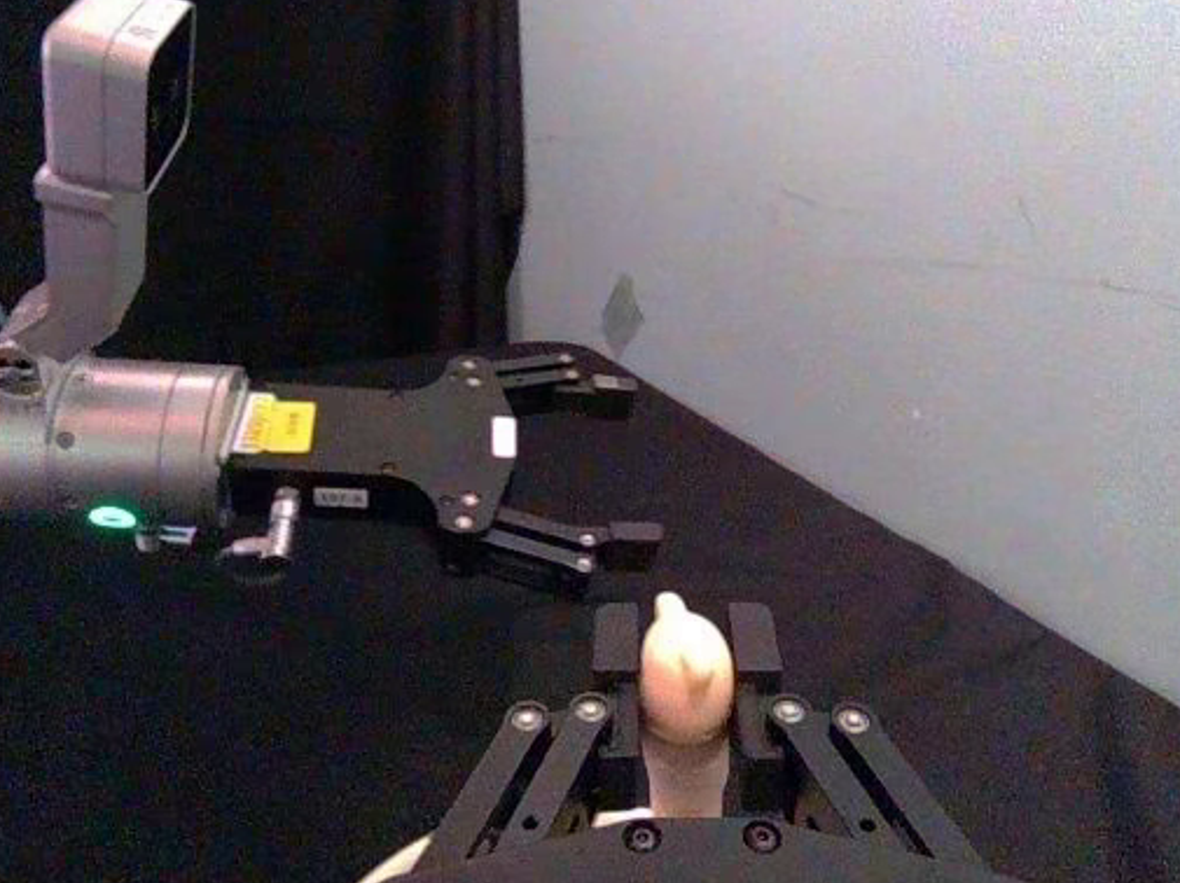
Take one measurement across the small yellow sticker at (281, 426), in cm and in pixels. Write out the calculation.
Actual size: about 2.1 cm
Edges: (249, 422), (311, 431)
Apparent size = sqrt((311 - 249)^2 + (431 - 422)^2) = 63 px
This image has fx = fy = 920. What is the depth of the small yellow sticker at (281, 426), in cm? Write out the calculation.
Depth = focal length * actual size / apparent size = 920 * 2.1 / 63 = 30.7 cm
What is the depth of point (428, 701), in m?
0.394
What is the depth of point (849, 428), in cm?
59.6
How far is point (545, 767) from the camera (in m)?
0.120
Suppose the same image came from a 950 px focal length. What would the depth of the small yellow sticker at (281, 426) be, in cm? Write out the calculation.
Depth = focal length * actual size / apparent size = 950 * 2.1 / 63 = 31.7 cm
